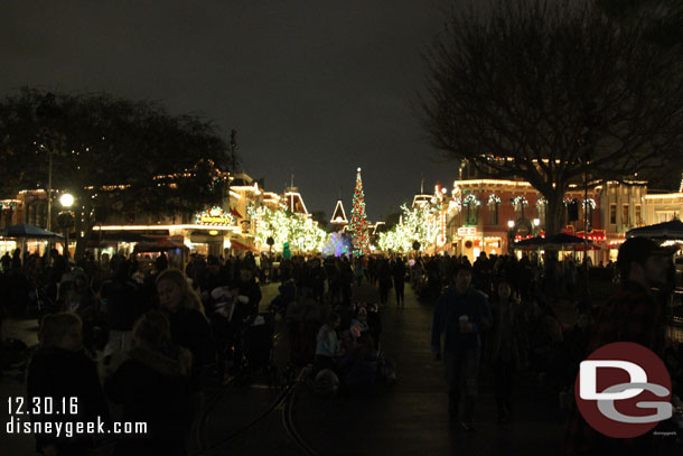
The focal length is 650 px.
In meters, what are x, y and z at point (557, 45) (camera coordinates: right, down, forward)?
(8.11, -6.87, 24.45)

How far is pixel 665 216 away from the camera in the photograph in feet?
194

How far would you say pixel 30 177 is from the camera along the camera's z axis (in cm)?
3250

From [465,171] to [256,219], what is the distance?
2637 cm

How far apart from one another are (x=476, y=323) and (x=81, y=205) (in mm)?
31618

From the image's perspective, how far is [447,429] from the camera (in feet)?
23.4

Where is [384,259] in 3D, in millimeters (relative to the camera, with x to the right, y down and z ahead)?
(1686, 1226, 25422)

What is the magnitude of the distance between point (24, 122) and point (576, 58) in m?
24.5

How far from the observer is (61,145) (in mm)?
30250

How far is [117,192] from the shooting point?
35.9 m

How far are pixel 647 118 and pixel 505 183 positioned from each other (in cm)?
3271

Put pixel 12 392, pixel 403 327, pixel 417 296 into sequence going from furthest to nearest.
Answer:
1. pixel 417 296
2. pixel 403 327
3. pixel 12 392

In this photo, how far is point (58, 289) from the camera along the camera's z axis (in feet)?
50.8

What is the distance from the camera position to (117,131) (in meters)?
32.7

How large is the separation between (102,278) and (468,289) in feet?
38.5

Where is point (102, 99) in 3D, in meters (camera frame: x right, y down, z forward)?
(-12.13, -6.53, 32.97)

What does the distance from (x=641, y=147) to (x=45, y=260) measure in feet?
80.9

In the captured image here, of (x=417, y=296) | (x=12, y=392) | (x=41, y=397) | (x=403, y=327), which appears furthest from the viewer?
(x=417, y=296)

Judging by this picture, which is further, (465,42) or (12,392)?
(465,42)

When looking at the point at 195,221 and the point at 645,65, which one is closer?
the point at 645,65

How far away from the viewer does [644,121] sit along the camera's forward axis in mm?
25250

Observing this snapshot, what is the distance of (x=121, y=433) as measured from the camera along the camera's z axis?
12.5ft

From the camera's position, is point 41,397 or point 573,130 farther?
point 573,130
